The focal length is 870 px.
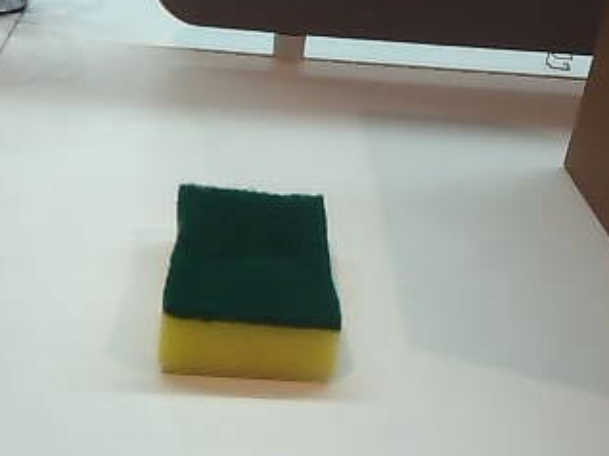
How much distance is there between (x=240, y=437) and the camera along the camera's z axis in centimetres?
30.9

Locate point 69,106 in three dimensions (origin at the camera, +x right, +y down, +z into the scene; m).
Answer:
(-0.146, -0.076, 0.545)

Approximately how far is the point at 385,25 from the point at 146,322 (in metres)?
0.36

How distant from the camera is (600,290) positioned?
16.69 inches

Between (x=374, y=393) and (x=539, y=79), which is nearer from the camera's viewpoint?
(x=374, y=393)

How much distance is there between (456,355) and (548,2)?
368 millimetres

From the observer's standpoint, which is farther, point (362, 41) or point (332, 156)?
point (362, 41)

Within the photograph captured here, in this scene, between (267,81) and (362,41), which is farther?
(362,41)

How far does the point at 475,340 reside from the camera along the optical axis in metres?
0.38

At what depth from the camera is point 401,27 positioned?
2.109ft

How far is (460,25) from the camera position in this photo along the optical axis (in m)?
0.65

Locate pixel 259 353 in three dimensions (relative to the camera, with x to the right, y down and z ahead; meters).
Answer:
(-0.017, 0.048, 0.330)

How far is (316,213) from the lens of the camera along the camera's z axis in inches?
15.80

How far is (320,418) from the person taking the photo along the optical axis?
32.3cm

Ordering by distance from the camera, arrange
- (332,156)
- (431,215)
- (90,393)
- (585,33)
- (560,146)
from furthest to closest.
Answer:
1. (585,33)
2. (560,146)
3. (332,156)
4. (431,215)
5. (90,393)

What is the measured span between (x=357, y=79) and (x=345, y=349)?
321 millimetres

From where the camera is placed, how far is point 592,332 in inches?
15.48

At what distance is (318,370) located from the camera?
13.20 inches

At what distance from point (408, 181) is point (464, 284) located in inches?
4.15

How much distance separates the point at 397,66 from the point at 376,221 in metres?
0.25

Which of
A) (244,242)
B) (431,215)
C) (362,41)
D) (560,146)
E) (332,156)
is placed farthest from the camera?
(362,41)

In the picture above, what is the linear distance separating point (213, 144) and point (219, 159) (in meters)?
0.02

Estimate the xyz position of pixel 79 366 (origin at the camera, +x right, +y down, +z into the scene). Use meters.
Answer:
(-0.087, 0.054, 0.333)
